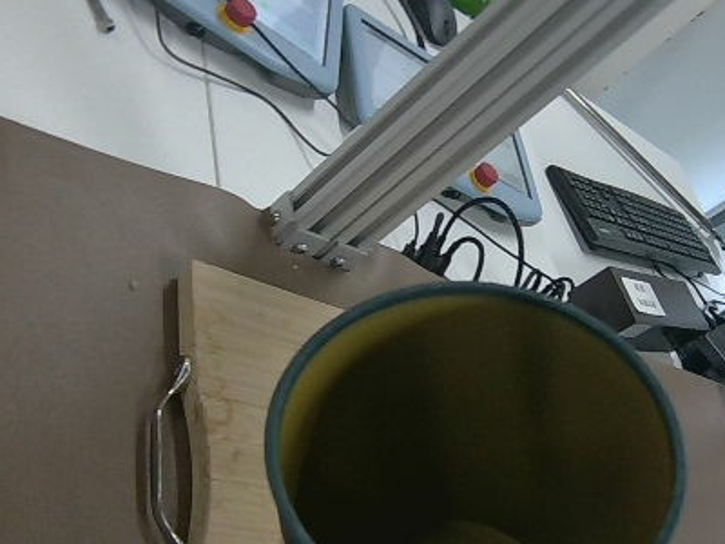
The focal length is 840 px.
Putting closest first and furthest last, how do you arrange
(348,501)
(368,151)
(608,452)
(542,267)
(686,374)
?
(608,452) → (348,501) → (368,151) → (686,374) → (542,267)

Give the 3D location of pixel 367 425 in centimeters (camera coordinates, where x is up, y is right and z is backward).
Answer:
(-3.5, 0.1, -19.6)

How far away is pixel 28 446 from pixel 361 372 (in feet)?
0.811

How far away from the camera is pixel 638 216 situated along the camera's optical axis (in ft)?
4.354

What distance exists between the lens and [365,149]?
50.7 cm

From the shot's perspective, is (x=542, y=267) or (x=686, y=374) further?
(x=542, y=267)

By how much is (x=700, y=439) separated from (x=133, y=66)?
0.654m

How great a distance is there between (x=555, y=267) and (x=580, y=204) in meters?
0.167

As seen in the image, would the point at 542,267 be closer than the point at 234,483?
No

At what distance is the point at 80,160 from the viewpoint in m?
0.487

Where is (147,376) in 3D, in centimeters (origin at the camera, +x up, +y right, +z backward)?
(-5.3, -10.9, -43.9)

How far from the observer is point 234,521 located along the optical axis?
40.5 centimetres

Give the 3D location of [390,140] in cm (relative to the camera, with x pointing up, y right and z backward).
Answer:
(7.6, 1.7, -49.1)

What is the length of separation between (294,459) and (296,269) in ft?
1.236

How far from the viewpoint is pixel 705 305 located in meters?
1.352

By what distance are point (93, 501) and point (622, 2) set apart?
1.158ft

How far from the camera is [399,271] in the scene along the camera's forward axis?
62.9 cm

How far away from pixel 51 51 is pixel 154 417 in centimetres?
37.9

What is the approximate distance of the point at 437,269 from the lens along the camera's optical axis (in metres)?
0.789

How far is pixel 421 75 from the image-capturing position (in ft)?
1.571

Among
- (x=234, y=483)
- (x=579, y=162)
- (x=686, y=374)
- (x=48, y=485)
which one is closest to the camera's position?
(x=48, y=485)

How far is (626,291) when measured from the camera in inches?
40.29
